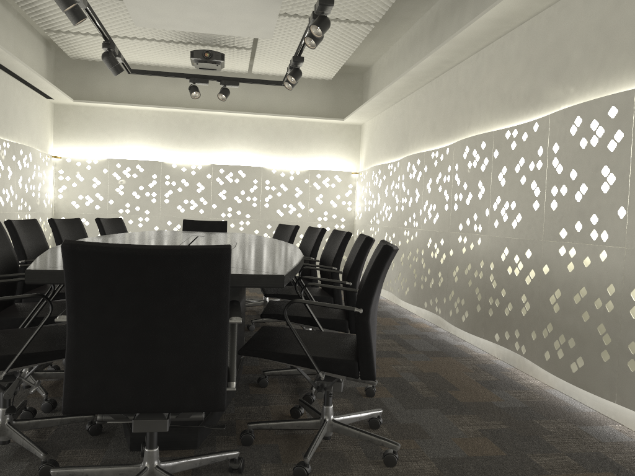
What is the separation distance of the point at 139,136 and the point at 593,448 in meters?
5.89

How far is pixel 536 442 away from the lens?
211 centimetres

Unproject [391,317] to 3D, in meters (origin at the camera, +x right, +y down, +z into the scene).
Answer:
(0.63, 0.68, 4.67)

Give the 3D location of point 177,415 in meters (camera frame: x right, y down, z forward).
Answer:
(-0.41, 0.52, 1.61)

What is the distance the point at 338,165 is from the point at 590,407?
4900mm

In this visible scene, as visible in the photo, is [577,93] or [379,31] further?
[379,31]

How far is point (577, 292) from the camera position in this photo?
258 centimetres

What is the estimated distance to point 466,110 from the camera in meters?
3.98

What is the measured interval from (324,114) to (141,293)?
19.2ft

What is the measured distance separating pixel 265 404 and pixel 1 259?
1333 mm

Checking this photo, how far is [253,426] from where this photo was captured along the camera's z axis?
1.99 metres

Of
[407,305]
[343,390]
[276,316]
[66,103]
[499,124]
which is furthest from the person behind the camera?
[66,103]

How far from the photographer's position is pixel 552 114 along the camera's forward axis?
2.80 m

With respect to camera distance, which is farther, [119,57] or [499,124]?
[119,57]

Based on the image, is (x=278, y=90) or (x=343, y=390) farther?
(x=278, y=90)

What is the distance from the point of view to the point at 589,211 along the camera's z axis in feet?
8.25

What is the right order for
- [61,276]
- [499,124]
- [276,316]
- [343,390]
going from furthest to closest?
[499,124], [343,390], [276,316], [61,276]

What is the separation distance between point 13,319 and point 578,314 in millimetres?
2460

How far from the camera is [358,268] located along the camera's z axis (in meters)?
2.48

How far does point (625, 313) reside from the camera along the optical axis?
2.25m

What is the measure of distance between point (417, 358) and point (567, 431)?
1.16m

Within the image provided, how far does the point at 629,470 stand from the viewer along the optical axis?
1.91 meters

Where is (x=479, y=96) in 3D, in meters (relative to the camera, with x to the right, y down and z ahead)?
(1.11, -0.97, 3.78)
